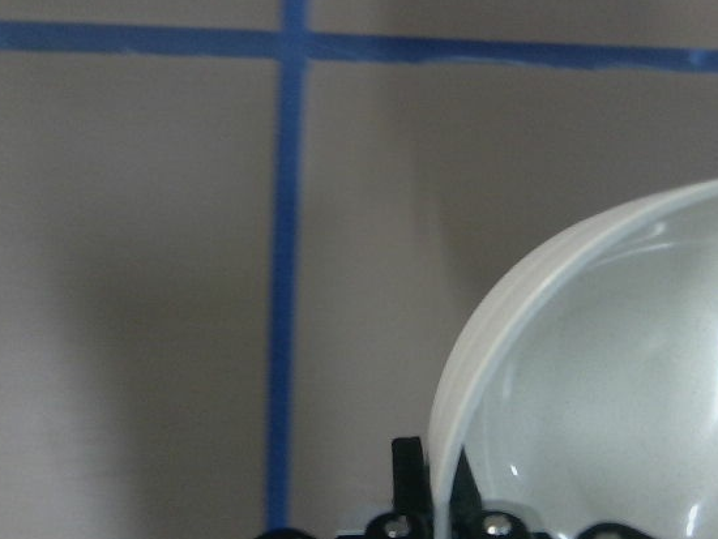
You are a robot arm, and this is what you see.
estimated 3D distance, the spot at pixel (456, 460) to the spot at pixel (308, 158) (centimeters): 13.9
camera depth of the spot at pixel (334, 385) (centimeters): 26.2
viewer distance to the spot at pixel (269, 60) (centimeters): 22.6
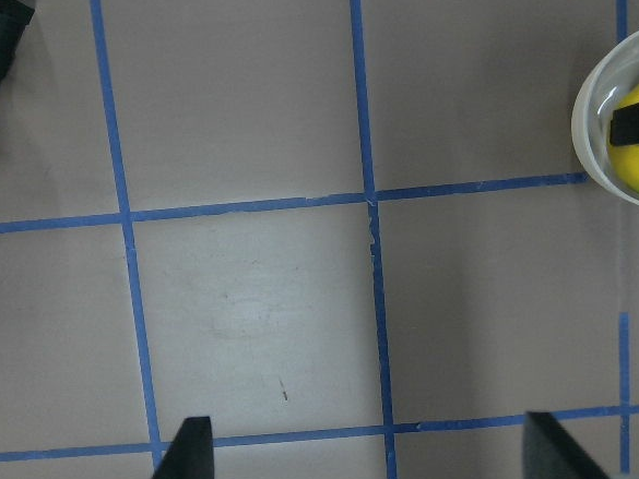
estimated 3D distance, the spot at pixel (55, 285) to the spot at pixel (300, 156) (centimeters): 27.7
camera depth of the spot at pixel (316, 435) (centimeters): 52.2
viewer distance to the spot at pixel (55, 285) (centimeters): 50.8
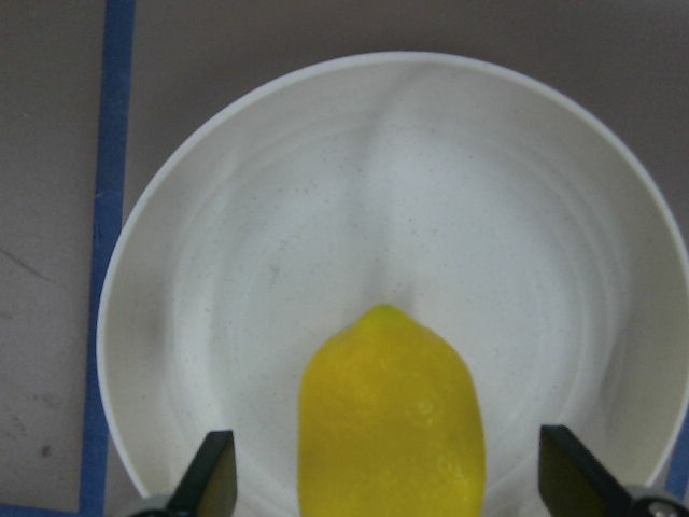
estimated 3D distance, the spot at pixel (108, 336) to the spot at pixel (93, 163) (centimeters): 6.3
camera depth of the spot at pixel (632, 199) (centimeters): 16.3
viewer distance to the spot at pixel (633, 196) (centimeters): 16.2
